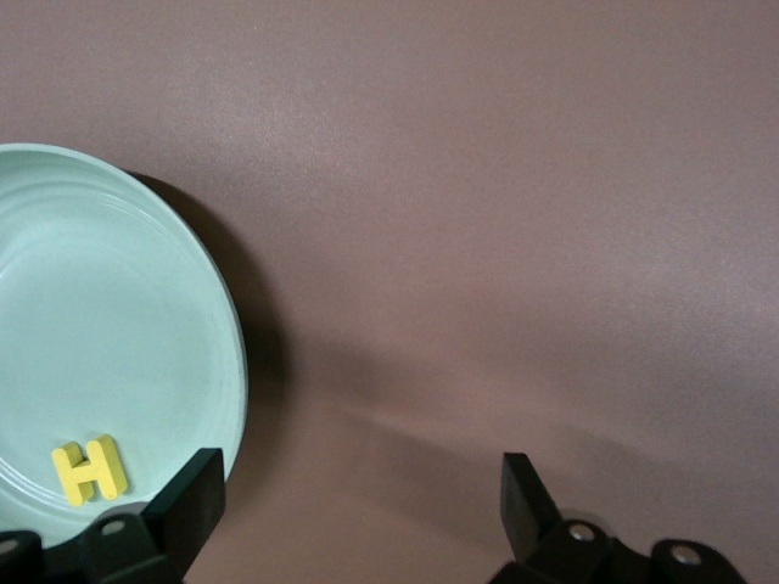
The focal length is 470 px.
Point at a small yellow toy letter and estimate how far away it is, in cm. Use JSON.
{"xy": [104, 469], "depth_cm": 23.3}
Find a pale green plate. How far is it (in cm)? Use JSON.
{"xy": [123, 346], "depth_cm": 23.1}
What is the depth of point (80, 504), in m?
0.239
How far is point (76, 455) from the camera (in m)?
0.240
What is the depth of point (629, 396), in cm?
20.8
